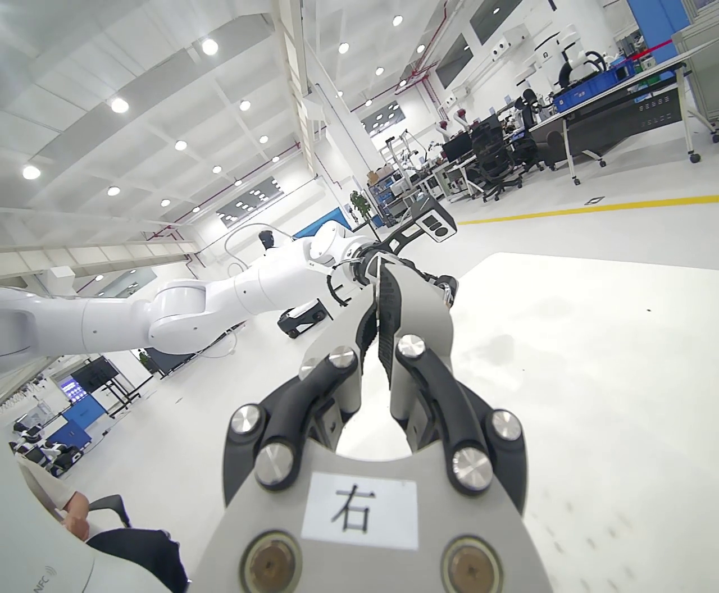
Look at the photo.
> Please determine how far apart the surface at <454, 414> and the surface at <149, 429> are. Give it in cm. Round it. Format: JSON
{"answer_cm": 515}
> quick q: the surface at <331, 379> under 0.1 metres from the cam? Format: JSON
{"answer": true}
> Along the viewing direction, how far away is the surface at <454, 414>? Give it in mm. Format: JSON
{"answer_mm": 68}
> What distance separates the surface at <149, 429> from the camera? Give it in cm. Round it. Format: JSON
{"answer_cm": 356}
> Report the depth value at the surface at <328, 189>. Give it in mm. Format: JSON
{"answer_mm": 6659}
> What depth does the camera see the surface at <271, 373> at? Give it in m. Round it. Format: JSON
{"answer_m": 3.05}
